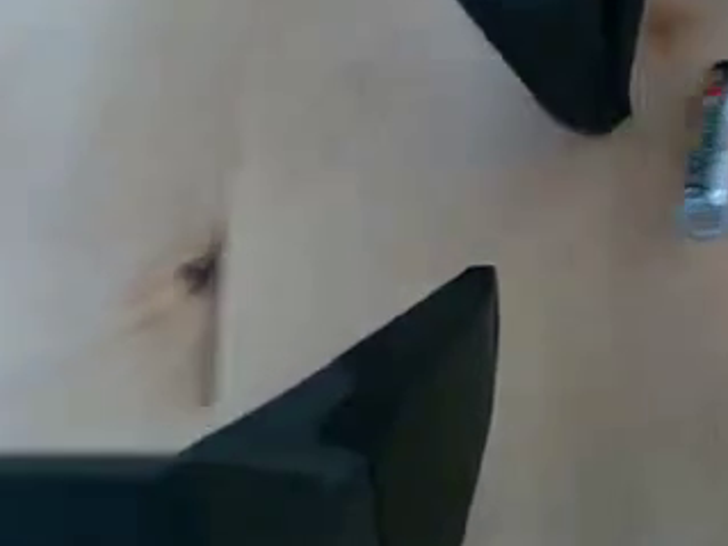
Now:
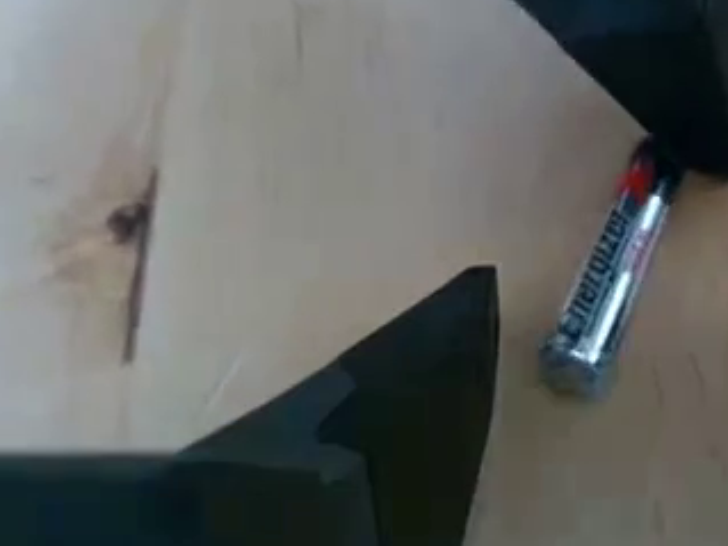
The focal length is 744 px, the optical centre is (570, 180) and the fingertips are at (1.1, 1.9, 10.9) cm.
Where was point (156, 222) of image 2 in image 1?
[227, 273]
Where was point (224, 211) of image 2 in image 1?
[292, 261]
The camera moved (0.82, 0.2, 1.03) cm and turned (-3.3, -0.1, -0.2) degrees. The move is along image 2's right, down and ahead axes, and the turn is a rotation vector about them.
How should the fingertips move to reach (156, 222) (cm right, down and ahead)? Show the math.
In image 1: (227, 273)
Lens distortion: small
Without the rotation = (227, 273) rotated by (3.3, 0.1, 0.2) degrees = (230, 229)
Disparity in x = 230 - 156 = 74 px
Pixels from centre = 230 - 570 = -340 px
Depth = (focal length × move right - pixels from centre × move ahead) / disparity = (744 × 0.82 - (-340) × 1.03) / 74 = (610.08 - (-350.2)) / 74 = 960.28 / 74 = 13.0 cm
Right of the camera = (x - centre x) × depth / focal length = (156 - 570) × 13.0 / 744 = -7.2 cm
Down from the camera = (y - centre y) × depth / focal length = (222 - 180) × 13.0 / 744 = 0.7 cm
Offset = (right, down, depth) - fingertips = (-7.2, 0.7, 13.0) - (1.1, 1.9, 10.9) = (-8.3, -1.2, 2.1) cm
Between the fingers? no
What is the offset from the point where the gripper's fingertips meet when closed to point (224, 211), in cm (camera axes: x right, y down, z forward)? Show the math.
In image 1: (292, 261)
Lens distortion: small
Without the rotation = (292, 261) rotated by (3.3, 0.1, 0.2) degrees = (295, 217)
Disparity in x = 295 - 224 = 71 px
Pixels from centre = 295 - 570 = -275 px
Depth = (focal length × move right - pixels from centre × move ahead) / disparity = (744 × 0.82 - (-275) × 1.03) / 71 = (610.08 - (-283.25)) / 71 = 893.33 / 71 = 12.6 cm
Right of the camera = (x - centre x) × depth / focal length = (224 - 570) × 12.6 / 744 = -5.9 cm
Down from the camera = (y - centre y) × depth / focal length = (211 - 180) × 12.6 / 744 = 0.5 cm
Offset = (right, down, depth) - fingertips = (-5.9, 0.5, 12.6) - (1.1, 1.9, 10.9) = (-7.0, -1.4, 1.7) cm
Between the fingers? no
